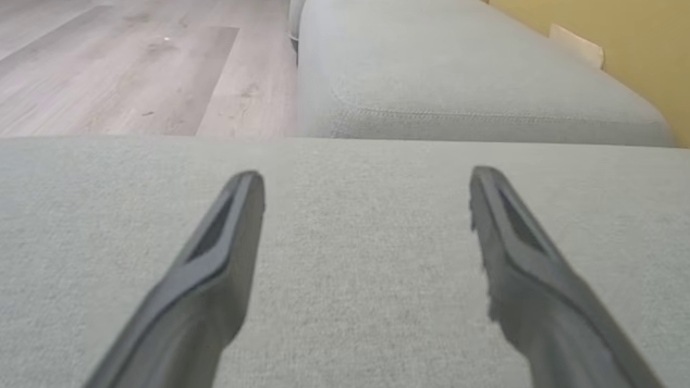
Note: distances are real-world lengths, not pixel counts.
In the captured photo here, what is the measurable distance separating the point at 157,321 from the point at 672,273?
375 mm

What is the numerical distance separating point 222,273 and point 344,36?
0.974m

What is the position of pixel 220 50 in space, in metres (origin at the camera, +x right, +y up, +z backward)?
(-0.497, 0.574, -2.084)

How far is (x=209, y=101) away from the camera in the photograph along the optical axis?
158.9 cm

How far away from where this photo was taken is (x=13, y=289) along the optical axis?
12.32 inches

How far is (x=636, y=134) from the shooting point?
0.774 meters

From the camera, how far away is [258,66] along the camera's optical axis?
1.922 metres

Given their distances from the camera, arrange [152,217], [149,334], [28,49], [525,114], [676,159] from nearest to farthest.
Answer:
[149,334] < [152,217] < [676,159] < [525,114] < [28,49]

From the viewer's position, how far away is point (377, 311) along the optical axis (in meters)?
0.311

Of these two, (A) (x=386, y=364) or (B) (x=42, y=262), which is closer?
(A) (x=386, y=364)

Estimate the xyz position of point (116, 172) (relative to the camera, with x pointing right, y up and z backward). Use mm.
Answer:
(-186, 19, -439)

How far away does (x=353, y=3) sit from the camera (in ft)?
4.088

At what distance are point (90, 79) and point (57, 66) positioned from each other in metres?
0.190

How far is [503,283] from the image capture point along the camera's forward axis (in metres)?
0.083

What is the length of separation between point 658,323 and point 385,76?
0.552 m

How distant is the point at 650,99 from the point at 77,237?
36.14 inches

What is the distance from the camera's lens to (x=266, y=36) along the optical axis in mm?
2333

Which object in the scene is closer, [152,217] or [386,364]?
[386,364]

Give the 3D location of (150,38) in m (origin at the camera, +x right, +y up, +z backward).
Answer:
(-0.797, 0.640, -2.142)

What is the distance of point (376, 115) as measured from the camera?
0.731 metres

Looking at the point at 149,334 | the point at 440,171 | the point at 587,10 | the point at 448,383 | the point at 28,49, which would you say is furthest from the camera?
the point at 28,49

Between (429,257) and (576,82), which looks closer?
(429,257)

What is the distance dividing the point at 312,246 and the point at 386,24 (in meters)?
0.800
